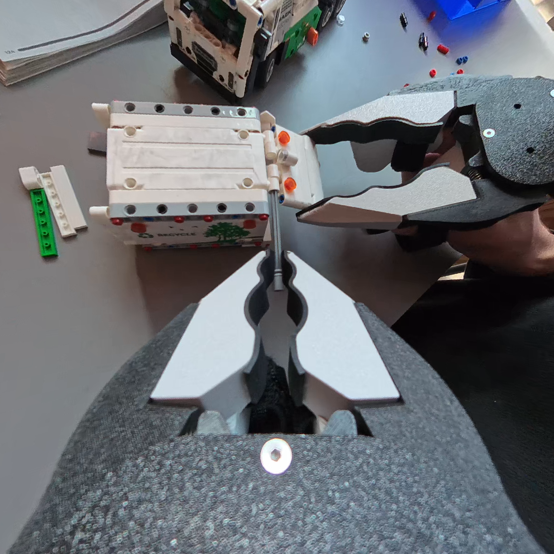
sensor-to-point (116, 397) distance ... 6.4 centimetres.
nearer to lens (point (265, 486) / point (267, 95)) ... Point (265, 486).
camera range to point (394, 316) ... 23.2 centimetres.
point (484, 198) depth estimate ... 14.0 centimetres.
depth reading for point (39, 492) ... 14.5 centimetres.
